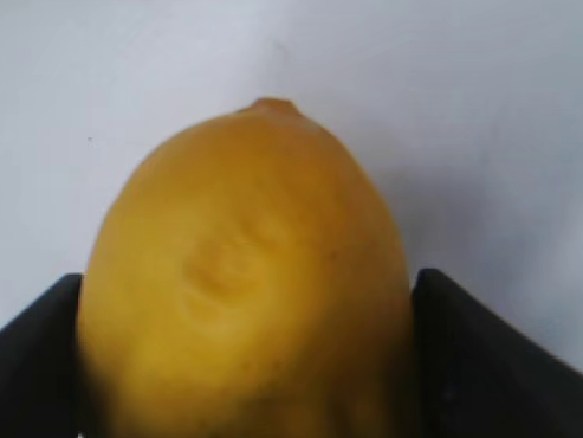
> Distance of the spot at pixel (474,100) relative to the mango at pixel (246,319)? Reply in plain English.
Somewhere around 8.9 cm.
> is the mango at pixel (246,319) further away than 5 cm from cam
yep
> Could you check which is nearer to the camera, the spot at pixel (474,100) or the spot at pixel (179,431)? Reply in plain English.
Going with the spot at pixel (179,431).
> Which lies at a shorter distance from the camera: the spot at pixel (481,354) or the spot at pixel (50,205)? Reply in plain English.
The spot at pixel (481,354) is in front.
> Is it the spot at pixel (305,201) or the spot at pixel (503,174) that's farther from the camera? Reply in plain English.
The spot at pixel (503,174) lies farther out.
> How far away does the spot at pixel (166,239) sit from the point where this was shot? Reply in plain English.
I'd say 8.2 cm.
